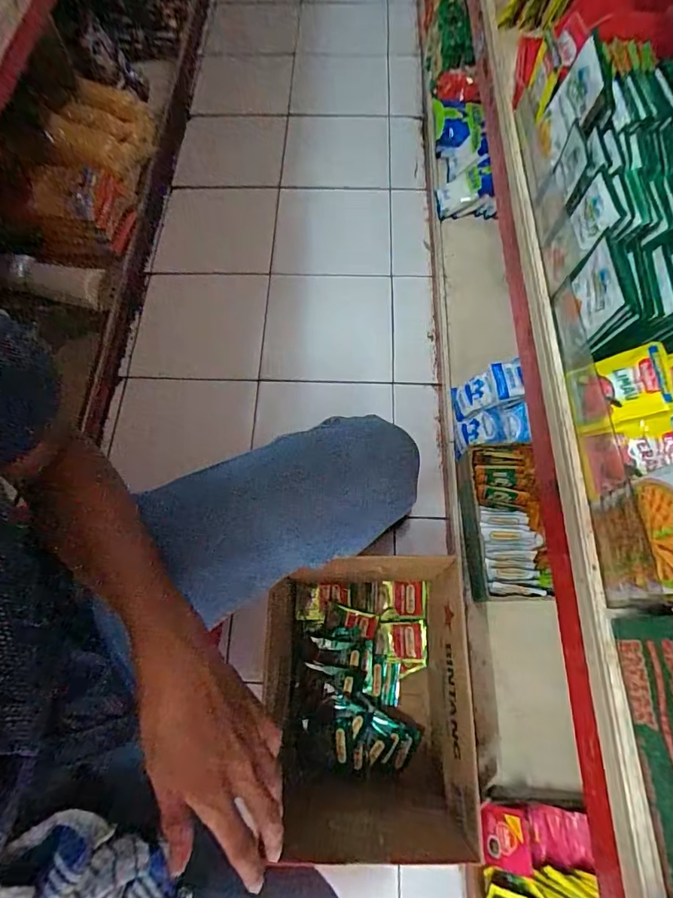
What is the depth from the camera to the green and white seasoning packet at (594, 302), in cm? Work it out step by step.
Edges: (555, 312), (619, 250)
Real size across the line of sight ≈ 8.2 cm
Size in the image = √((619 − 555)² + (312 − 250)²) = 89 px
Focal length ≈ 450 px
Depth = focal length × real size ÷ size in the image = 450 × 8.2 ÷ 89 = 41.5 cm
